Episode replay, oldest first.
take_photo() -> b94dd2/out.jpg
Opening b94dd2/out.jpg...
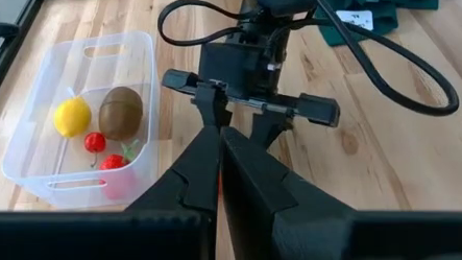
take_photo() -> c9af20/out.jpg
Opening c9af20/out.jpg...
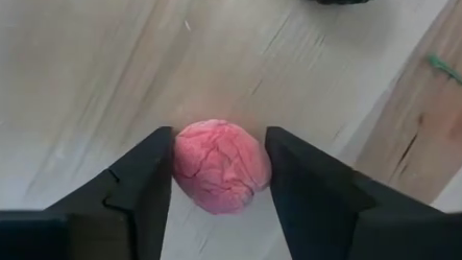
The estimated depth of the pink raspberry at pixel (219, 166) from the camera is 0.091 m.
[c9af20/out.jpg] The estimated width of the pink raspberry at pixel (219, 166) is 0.027 m.
